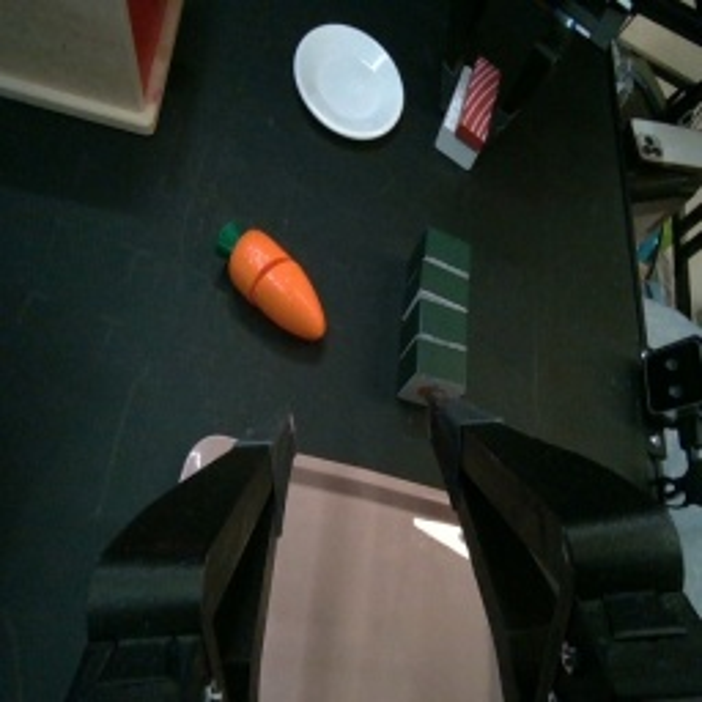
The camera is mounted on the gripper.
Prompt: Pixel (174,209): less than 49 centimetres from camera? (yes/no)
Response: yes

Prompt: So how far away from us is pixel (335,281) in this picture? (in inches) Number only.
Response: 13.0

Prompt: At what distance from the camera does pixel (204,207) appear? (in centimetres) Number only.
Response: 31.7

